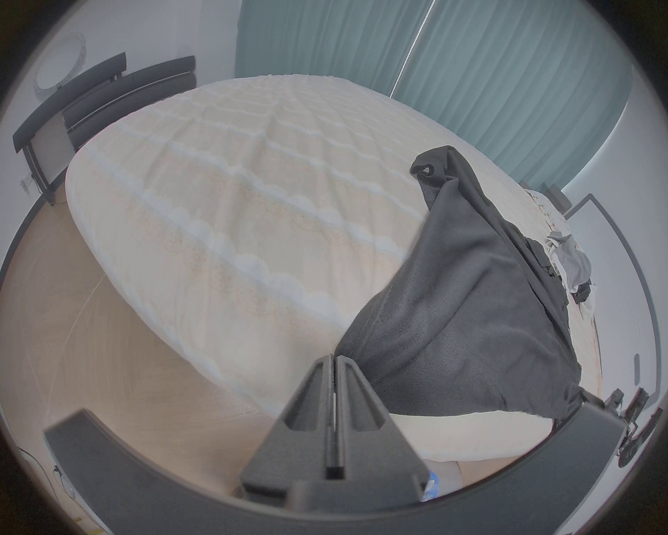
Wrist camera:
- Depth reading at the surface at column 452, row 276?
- About 14 centimetres
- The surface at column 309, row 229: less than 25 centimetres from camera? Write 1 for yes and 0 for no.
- 1
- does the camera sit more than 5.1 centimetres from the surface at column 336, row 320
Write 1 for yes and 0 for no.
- 1
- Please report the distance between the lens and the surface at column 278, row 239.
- About 13 centimetres
